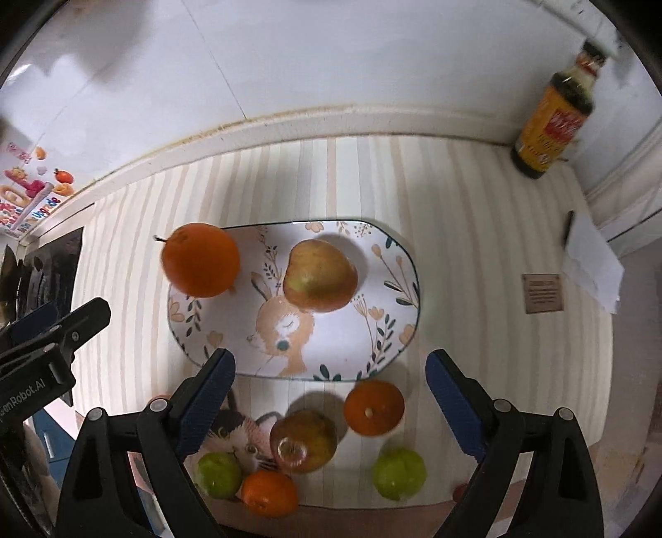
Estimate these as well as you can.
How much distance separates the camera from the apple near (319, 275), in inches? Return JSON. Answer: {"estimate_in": 8.4}
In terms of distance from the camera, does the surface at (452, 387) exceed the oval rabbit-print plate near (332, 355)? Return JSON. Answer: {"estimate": false}
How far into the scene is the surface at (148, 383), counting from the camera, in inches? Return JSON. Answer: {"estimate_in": 10.8}
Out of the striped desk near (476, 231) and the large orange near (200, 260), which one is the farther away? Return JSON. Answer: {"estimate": "striped desk"}
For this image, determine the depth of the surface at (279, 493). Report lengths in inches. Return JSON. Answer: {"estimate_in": 7.6}
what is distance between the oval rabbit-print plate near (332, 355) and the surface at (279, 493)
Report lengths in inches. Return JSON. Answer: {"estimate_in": 6.4}
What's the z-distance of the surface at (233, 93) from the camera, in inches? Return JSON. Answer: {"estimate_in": 9.5}
